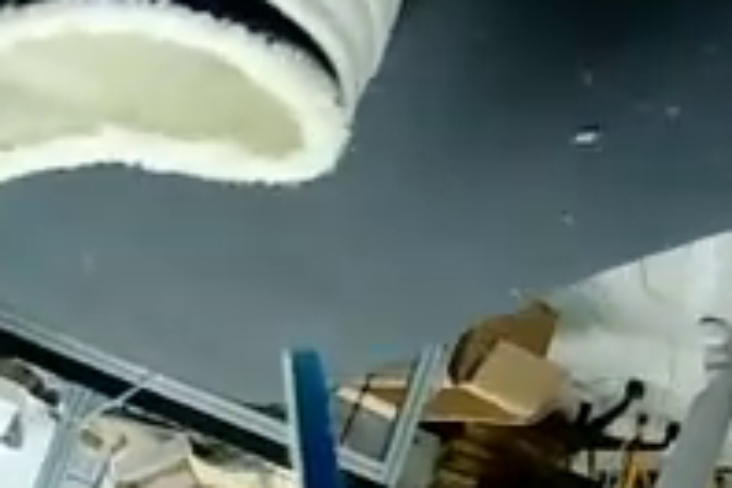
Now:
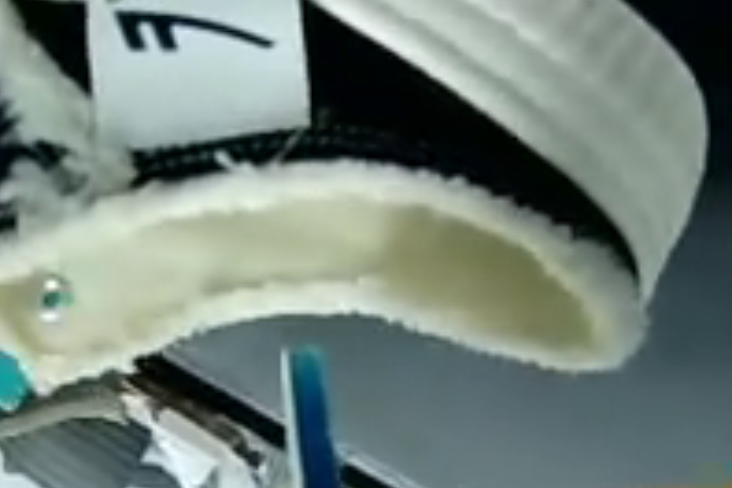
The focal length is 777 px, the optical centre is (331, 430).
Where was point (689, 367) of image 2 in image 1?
[419, 187]
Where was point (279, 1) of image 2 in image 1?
out of view
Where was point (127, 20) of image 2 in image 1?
out of view
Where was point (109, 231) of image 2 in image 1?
out of view
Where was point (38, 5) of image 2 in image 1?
out of view
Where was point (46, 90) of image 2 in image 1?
out of view
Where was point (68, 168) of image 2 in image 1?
out of view
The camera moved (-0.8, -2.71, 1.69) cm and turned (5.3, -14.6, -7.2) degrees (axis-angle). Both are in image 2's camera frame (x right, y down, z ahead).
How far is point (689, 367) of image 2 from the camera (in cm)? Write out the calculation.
Same point in image 1: (419, 187)
Lens distortion: too large to triangulate
Depth: about 23.2 cm
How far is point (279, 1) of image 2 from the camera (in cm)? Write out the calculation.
Same point in image 1: out of view, so can't triangulate
Depth: about 10.8 cm
